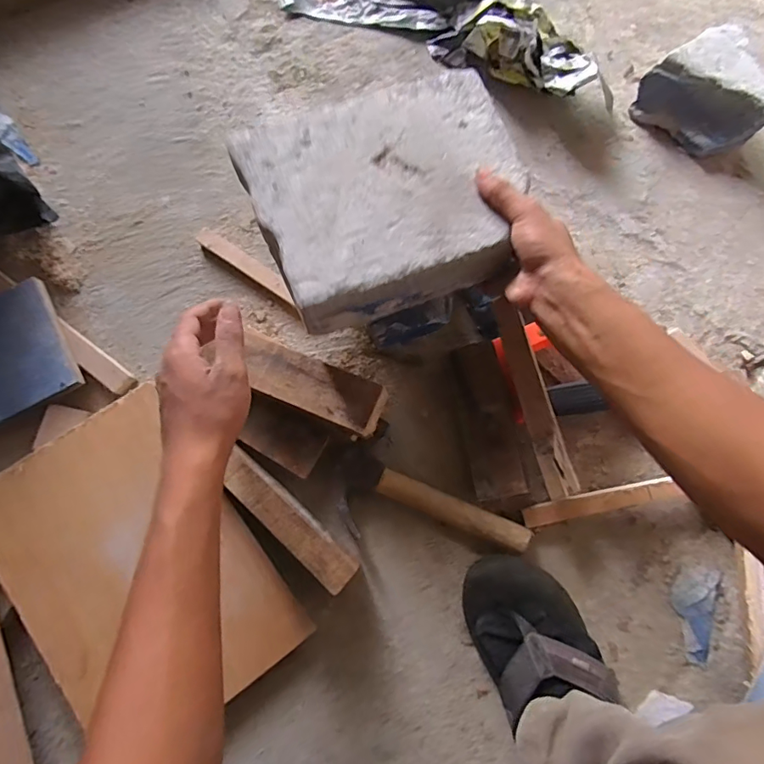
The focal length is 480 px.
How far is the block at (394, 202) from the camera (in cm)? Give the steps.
Edge pixels: (264, 240), (517, 150)
Real size ≈ 25.0 cm
Apparent size = √((517 - 264)² + (240 - 150)²) = 269 px
Distance from the camera = focal length · real size / apparent size = 480 · 25.0 / 269 = 44.6 cm
